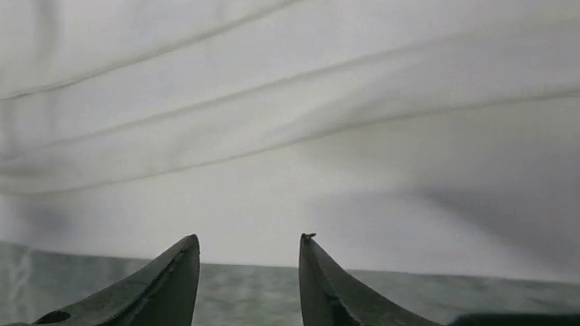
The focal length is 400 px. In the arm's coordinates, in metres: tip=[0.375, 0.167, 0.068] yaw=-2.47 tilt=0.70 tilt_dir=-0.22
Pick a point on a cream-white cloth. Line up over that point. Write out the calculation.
Cream-white cloth: pixel (379, 104)
Where the gripper would land: (303, 202)
Error right in the picture: about 0.032 m
Error up in the picture: about 0.048 m
Picture right, in the arm's axes = (cos(yaw), sin(yaw)) = (cos(-2.47), sin(-2.47)) = (-0.783, -0.622)
Picture up, in the arm's axes = (-sin(yaw), cos(yaw)) = (0.622, -0.783)
Move = error right * picture right + error up * picture up = 0.032 * (-0.783, -0.622) + 0.048 * (0.622, -0.783) = (0.005, -0.057) m
New position = tip + move = (0.375, 0.167) + (0.005, -0.057) = (0.380, 0.110) m
Distance to move = sqrt(0.005^2 + (-0.057)^2) = 0.057 m
Lined up to begin with (within 0.02 m)? 0.057 >= 0.02, so no
